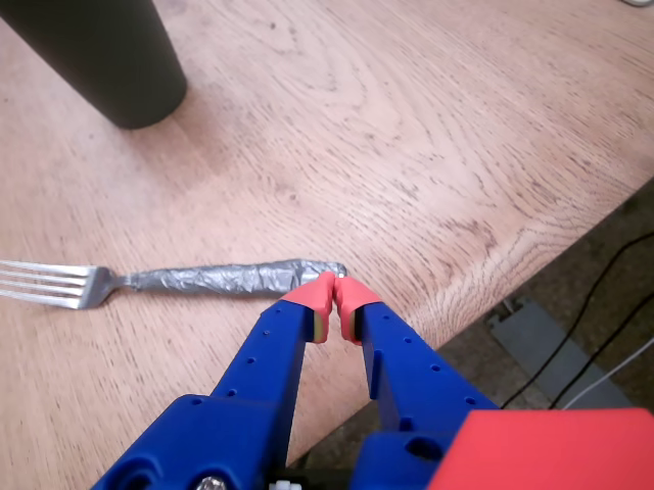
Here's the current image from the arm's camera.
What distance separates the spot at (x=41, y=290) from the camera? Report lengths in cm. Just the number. 29.7
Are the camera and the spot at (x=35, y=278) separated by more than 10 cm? yes
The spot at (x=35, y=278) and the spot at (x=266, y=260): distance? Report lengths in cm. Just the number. 11.0
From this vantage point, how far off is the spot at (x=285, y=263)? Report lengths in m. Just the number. 0.277
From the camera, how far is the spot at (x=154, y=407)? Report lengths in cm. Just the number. 25.3
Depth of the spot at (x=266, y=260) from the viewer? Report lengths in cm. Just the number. 29.1
